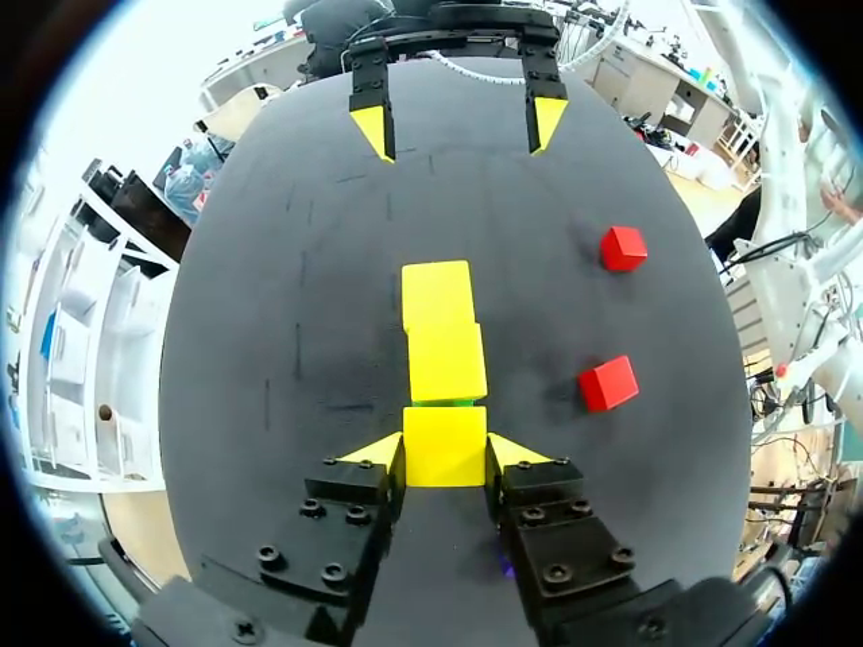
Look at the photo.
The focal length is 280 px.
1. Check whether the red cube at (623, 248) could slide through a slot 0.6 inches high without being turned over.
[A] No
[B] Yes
A
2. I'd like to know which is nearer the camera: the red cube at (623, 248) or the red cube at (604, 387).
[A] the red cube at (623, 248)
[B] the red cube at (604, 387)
B
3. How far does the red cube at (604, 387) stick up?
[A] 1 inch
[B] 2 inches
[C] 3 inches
A
